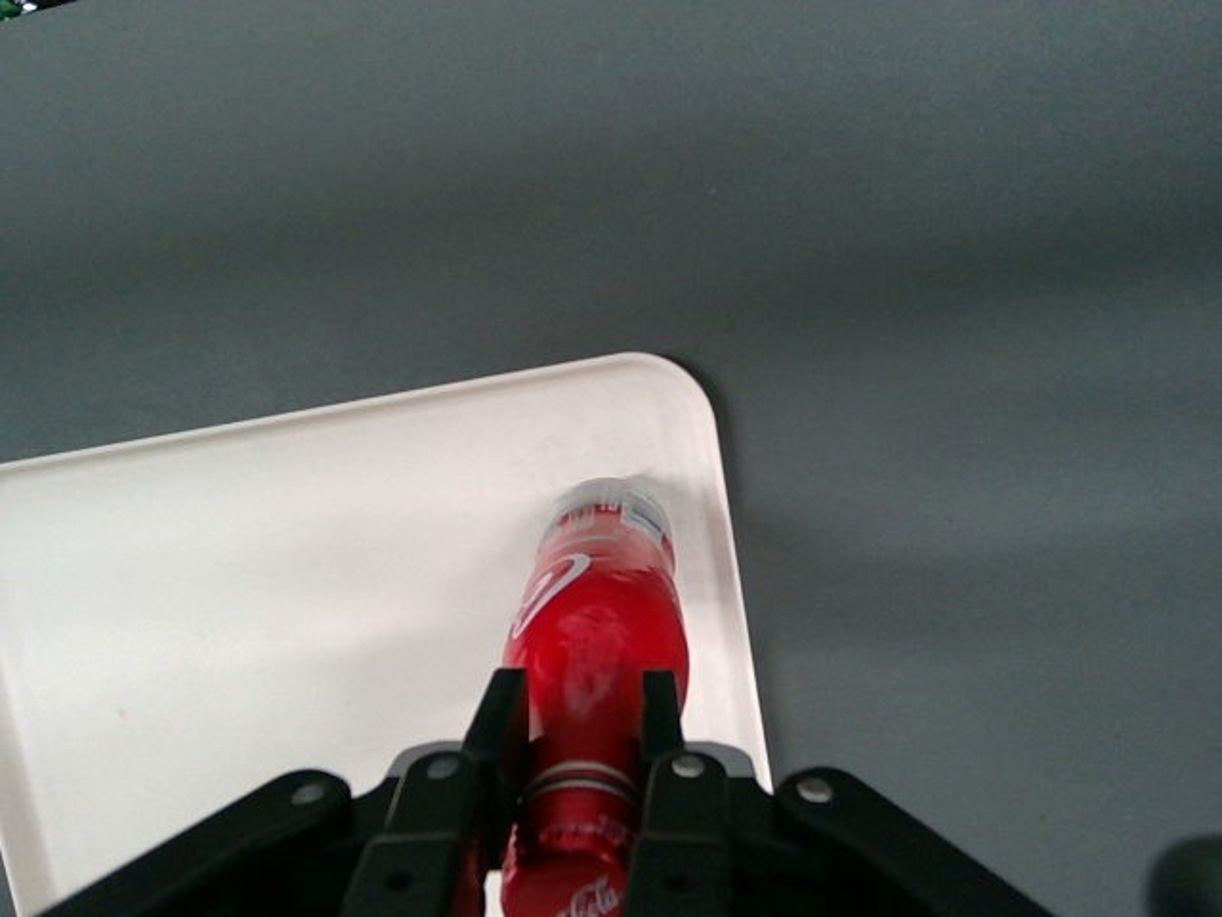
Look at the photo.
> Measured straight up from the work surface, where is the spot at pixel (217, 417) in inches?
0.0 inches.
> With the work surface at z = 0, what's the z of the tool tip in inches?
6.7 inches.
